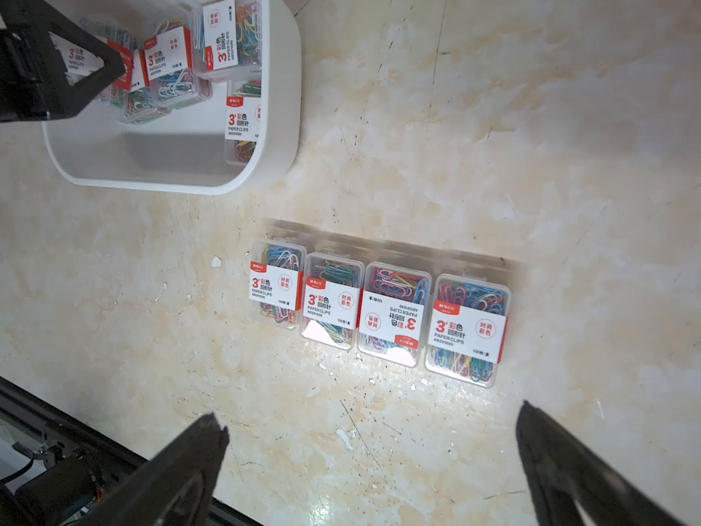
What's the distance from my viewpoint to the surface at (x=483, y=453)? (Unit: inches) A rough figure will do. 10 inches
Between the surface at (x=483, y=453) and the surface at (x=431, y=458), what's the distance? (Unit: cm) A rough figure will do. 4 centimetres
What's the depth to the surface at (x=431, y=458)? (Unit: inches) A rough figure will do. 10 inches
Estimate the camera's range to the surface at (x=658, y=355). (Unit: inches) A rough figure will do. 8 inches
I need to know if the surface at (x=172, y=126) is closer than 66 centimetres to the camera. yes
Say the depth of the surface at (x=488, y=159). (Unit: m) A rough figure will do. 0.22 metres
